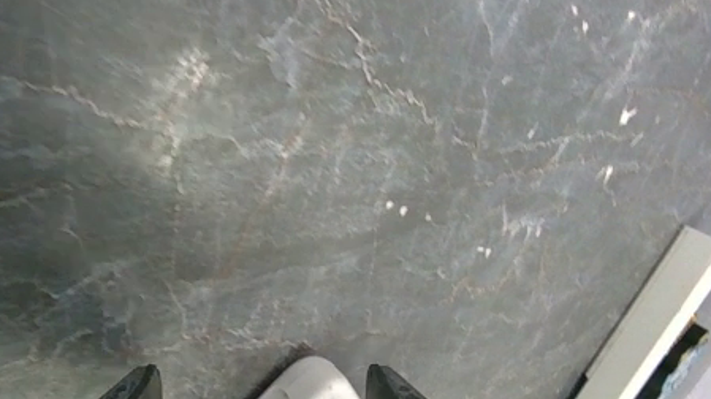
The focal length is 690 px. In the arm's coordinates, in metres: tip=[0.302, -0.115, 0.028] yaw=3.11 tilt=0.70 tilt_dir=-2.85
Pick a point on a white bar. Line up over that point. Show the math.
White bar: pixel (691, 268)
Spot straight below the gripper: (207, 330)
Error right in the image: about 0.295 m
Error up in the image: about -0.111 m (measured in the arm's xy plane; from this camera angle, the point appears above the landing spot)
Image right, in the arm's axes = (cos(yaw), sin(yaw)) = (cos(3.11), sin(3.11)) = (-1.000, 0.032)
Image up, in the arm's axes = (-sin(yaw), cos(yaw)) = (-0.032, -1.000)
Move = error right * image right + error up * image up = 0.295 * (-1.000, 0.032) + (-0.111) * (-0.032, -1.000) = (-0.291, 0.120) m
Target = tip + move = (0.302, -0.115) + (-0.291, 0.120) = (0.011, 0.005) m
Length of the move = sqrt((-0.291)^2 + 0.120^2) = 0.315 m
Lined up before moving (within 0.02 m)? 0.315 >= 0.02, so no
